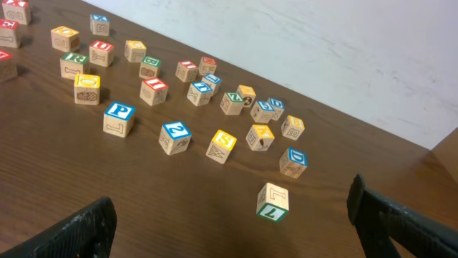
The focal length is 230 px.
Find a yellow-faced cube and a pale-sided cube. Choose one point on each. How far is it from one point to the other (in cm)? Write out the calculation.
Yellow-faced cube: at (223, 140), depth ~ 32.1 cm
Pale-sided cube: at (175, 132), depth ~ 29.8 cm
Difference in the image plane ~ 6.2 cm
Depth difference = 32.1 - 29.8 = 2.3 cm
Straight-line distance = sqrt(difference in the image plane**2 + depth difference**2) = sqrt(6.2**2 + 2.3**2) = 6.6 cm
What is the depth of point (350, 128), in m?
0.572
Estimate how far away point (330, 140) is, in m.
0.493
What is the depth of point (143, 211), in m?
0.242
